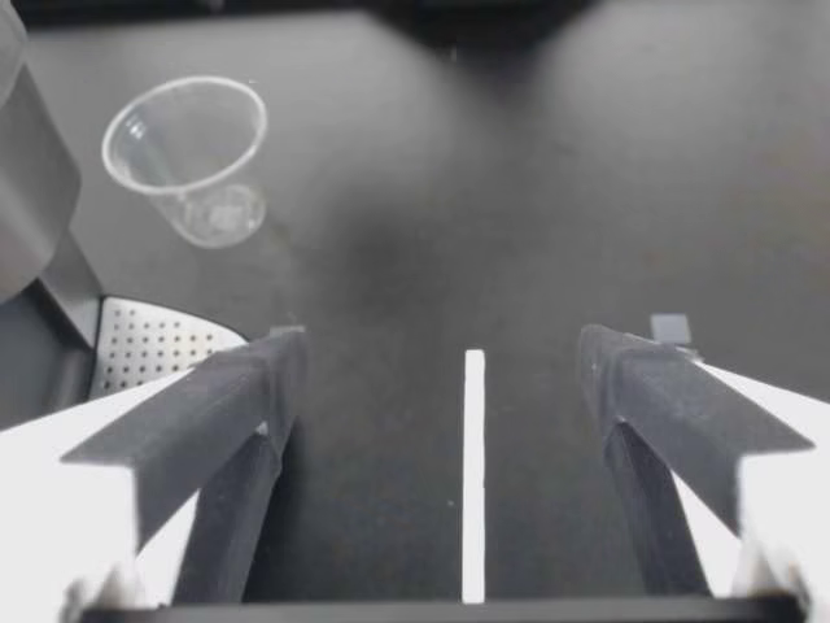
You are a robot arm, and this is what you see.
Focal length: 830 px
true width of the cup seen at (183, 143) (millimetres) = 83
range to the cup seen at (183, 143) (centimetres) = 50.7
